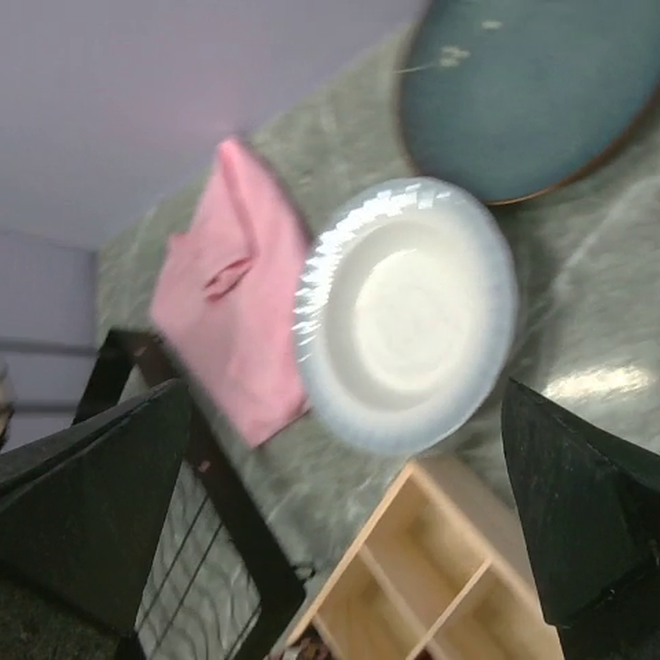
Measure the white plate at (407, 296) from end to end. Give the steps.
Actual size ≈ 20.2 cm
Edge pixels: (361, 445), (448, 185)
Apparent size = √((448 - 361)² + (445 - 185)²) = 274 px
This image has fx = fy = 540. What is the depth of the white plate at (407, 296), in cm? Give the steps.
Distance = focal length · actual size / apparent size = 540 · 20.2 / 274 = 39.8 cm
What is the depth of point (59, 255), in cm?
90.0
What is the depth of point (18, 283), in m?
0.842
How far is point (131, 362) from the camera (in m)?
0.636
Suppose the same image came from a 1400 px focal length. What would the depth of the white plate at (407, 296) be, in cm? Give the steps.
Distance = focal length · actual size / apparent size = 1400 · 20.2 / 274 = 103.2 cm
